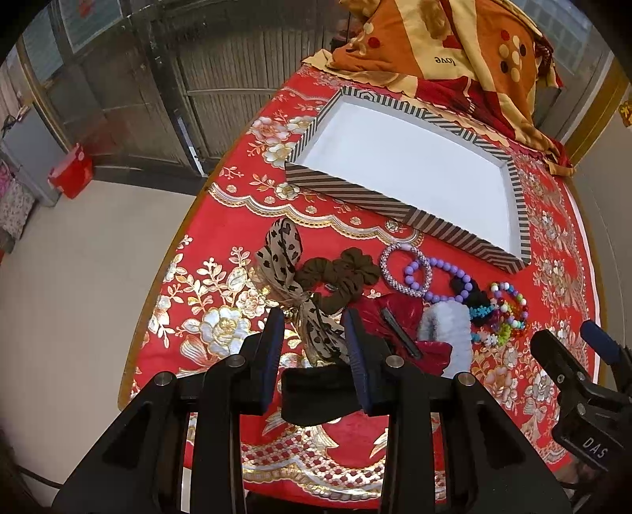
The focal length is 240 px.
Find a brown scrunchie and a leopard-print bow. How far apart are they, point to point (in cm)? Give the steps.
Brown scrunchie: pixel (352, 272), depth ≈ 22.7 cm
Leopard-print bow: pixel (321, 334), depth ≈ 20.5 cm
Difference in the image plane ≈ 6.1 cm
Depth difference = 22.7 - 20.5 = 2.2 cm
Distance = sqrt(difference in the image plane^2 + depth difference^2) = sqrt(6.1^2 + 2.2^2) = 6.5 cm
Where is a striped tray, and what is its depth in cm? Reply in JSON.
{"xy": [299, 175], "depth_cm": 26.5}
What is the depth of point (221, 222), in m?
0.260
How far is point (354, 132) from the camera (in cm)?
33.2
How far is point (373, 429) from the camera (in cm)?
18.1
